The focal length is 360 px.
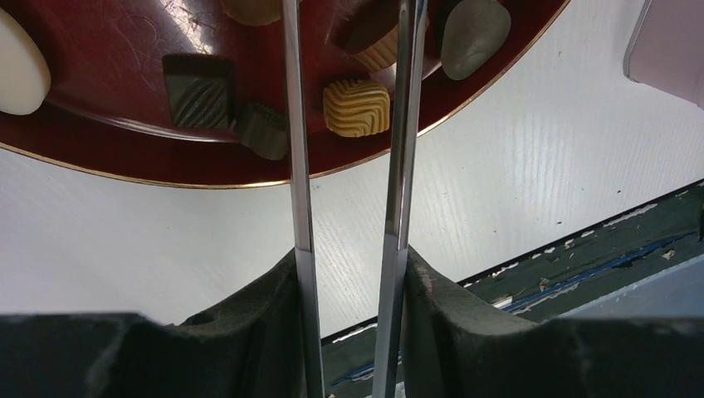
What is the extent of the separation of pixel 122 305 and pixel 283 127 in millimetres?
169

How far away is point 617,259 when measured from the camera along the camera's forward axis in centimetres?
33.1

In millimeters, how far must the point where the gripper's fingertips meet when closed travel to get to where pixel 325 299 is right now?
135

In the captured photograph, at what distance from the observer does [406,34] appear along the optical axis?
10.3 cm

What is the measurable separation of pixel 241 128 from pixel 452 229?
16.3 centimetres

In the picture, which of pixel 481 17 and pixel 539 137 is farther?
pixel 539 137

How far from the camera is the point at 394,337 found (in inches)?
4.42

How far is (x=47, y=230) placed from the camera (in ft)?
0.601

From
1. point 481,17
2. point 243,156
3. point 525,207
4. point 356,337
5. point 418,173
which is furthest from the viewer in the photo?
point 356,337

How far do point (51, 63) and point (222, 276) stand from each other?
0.466 feet

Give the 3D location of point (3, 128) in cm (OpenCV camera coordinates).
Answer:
(-12.9, -2.6, 13.0)

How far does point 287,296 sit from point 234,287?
0.167m

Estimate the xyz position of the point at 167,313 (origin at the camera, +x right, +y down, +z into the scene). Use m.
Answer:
(-0.128, 0.076, 0.239)

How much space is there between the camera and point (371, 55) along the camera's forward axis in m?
0.144

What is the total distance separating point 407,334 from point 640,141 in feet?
0.802

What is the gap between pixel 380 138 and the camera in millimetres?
166

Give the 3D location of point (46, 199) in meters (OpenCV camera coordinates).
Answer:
(-0.152, 0.000, 0.173)

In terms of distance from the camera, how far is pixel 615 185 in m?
0.268

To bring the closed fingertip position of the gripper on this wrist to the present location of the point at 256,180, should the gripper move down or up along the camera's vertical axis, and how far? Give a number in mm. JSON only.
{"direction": "up", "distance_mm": 28}

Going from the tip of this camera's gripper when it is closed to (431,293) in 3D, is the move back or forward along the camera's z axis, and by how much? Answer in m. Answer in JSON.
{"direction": "back", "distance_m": 0.061}

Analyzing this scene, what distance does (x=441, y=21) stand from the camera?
14.7cm

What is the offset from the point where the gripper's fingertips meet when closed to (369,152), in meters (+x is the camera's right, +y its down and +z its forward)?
(0.007, -0.041, 0.019)

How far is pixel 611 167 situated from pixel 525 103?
104 millimetres

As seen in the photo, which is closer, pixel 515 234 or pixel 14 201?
pixel 14 201

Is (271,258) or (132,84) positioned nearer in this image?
(132,84)

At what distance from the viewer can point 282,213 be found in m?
0.211

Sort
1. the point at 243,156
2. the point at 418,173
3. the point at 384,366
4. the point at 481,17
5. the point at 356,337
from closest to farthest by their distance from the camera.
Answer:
the point at 384,366
the point at 481,17
the point at 243,156
the point at 418,173
the point at 356,337
